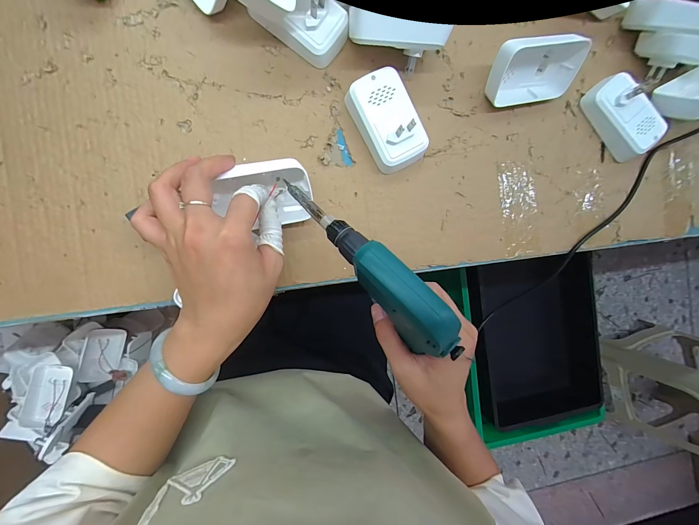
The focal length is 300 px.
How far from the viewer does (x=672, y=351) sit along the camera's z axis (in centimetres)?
128.4

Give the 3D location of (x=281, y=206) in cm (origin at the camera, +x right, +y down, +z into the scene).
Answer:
(-6.7, -5.5, 29.5)

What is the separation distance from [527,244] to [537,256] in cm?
1.9

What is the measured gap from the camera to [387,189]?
1.059 ft

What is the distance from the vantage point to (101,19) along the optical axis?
0.277m

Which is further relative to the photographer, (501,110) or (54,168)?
(501,110)

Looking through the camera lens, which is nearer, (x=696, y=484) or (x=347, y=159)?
(x=347, y=159)

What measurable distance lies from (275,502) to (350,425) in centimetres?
11.7

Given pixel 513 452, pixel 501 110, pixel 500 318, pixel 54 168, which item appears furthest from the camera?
pixel 513 452

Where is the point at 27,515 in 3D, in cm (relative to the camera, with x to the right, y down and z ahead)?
(-23.1, 18.2, 21.6)

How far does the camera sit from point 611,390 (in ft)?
3.784

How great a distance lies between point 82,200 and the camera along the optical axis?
0.277m

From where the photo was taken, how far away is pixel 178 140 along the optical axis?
28.9 centimetres

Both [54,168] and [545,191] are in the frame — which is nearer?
[54,168]

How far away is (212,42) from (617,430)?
181.6cm

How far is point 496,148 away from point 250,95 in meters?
0.272

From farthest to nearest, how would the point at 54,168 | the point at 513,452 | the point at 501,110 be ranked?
the point at 513,452
the point at 501,110
the point at 54,168

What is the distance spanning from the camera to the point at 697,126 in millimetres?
368

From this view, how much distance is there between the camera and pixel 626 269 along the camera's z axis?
3.978 feet

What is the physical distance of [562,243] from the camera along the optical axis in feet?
1.156

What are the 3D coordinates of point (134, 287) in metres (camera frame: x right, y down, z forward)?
(-0.204, 0.024, 0.284)

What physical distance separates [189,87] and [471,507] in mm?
458

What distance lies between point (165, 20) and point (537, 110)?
40.1 cm
